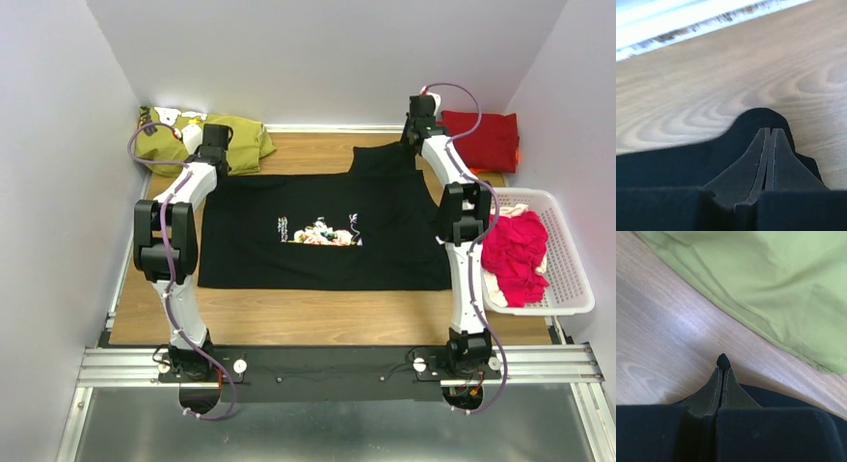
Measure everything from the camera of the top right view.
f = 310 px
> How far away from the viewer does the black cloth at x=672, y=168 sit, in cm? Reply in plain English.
It's about 24.5 cm away.
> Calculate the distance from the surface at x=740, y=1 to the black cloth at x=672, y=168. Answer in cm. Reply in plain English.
roughly 13.7 cm
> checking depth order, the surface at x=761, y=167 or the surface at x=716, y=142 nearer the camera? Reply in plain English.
The surface at x=761, y=167 is nearer the lens.
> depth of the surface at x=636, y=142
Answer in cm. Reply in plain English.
Looks like 25.4 cm.
